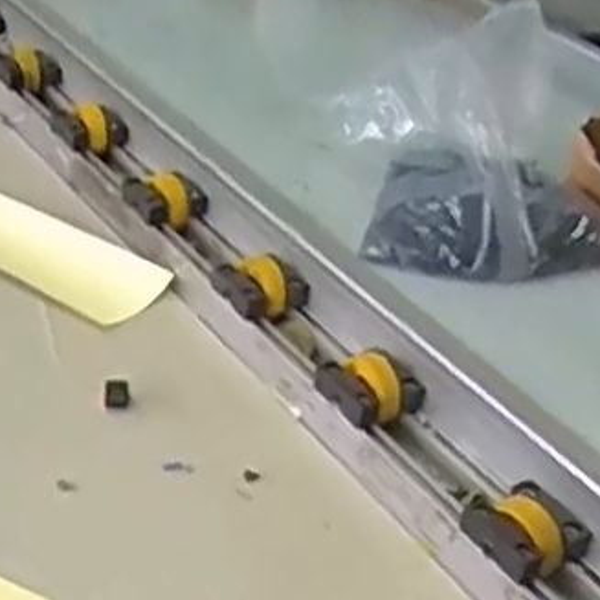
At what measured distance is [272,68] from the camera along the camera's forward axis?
56.22 inches

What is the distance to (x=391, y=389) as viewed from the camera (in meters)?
0.76

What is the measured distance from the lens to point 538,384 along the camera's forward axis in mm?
732

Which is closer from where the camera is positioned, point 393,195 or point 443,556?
point 443,556

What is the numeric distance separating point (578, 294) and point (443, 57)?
245 mm

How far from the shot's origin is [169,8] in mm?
1440

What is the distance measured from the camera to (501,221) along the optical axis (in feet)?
2.72

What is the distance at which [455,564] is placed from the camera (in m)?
0.70

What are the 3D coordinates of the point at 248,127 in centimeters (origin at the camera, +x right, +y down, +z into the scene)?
(-6.2, -20.9, 142.9)

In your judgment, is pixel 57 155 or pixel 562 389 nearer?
pixel 562 389

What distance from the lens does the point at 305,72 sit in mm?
1432

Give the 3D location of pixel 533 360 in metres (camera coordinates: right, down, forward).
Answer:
(0.149, 0.039, 0.753)

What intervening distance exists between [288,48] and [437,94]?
538 mm

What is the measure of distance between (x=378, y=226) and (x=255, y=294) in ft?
0.34

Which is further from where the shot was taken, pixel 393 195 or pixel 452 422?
pixel 393 195

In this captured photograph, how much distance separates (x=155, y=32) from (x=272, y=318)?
0.68 m

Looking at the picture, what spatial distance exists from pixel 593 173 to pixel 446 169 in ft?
0.39

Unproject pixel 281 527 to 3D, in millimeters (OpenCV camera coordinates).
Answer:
(-11, 141, 728)

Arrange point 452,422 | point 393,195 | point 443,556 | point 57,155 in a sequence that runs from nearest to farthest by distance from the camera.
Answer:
point 443,556
point 452,422
point 393,195
point 57,155

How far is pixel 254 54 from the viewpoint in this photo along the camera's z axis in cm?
143.3

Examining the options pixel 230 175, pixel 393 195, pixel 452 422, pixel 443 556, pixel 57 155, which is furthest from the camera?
pixel 57 155

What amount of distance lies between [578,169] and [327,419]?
32.3 centimetres

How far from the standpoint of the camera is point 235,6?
143.6 centimetres
